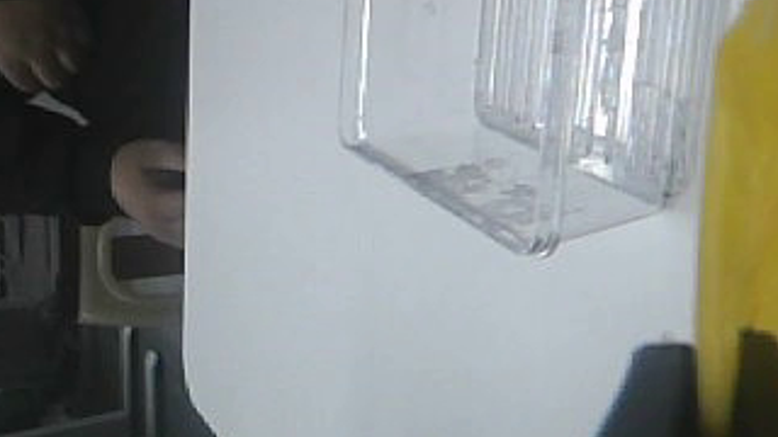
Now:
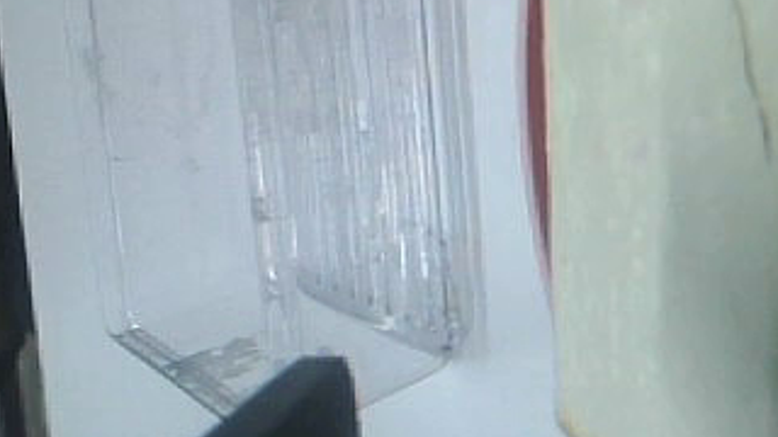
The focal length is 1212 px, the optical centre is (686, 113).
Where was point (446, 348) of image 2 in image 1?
[666, 195]
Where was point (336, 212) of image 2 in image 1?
[570, 66]
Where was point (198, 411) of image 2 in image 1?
[376, 230]
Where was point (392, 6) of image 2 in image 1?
out of view
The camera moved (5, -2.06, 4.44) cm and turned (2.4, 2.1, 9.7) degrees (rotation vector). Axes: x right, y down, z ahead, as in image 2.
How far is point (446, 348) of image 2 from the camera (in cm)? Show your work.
Same point in image 1: (666, 195)
Lens distortion: small
Corrected for the turn = (666, 195) rotated by (-2.4, -2.1, -9.7) degrees = (640, 252)
Parallax in x = 640 − 446 = 194 px
Pixels from centre = 640 − 686 = -46 px
Depth = (focal length × move right − pixels from centre × move ahead) / parallax = (1212 × 5 − (-46) × 4.44) / 194 = (6060 − (-204.24)) / 194 = 6264.24 / 194 = 32.3 cm
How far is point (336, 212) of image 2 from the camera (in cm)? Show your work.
Same point in image 1: (570, 66)
Lens distortion: small
Corrected for the turn = (570, 66) rotated by (-2.4, -2.1, -9.7) degrees = (523, 141)
Parallax in x = 523 − 336 = 187 px
Pixels from centre = 523 − 686 = -163 px
Depth = (focal length × move right − pixels from centre × move ahead) / parallax = (1212 × 5 − (-163) × 4.44) / 187 = (6060 − (-723.72)) / 187 = 6783.72 / 187 = 36.3 cm
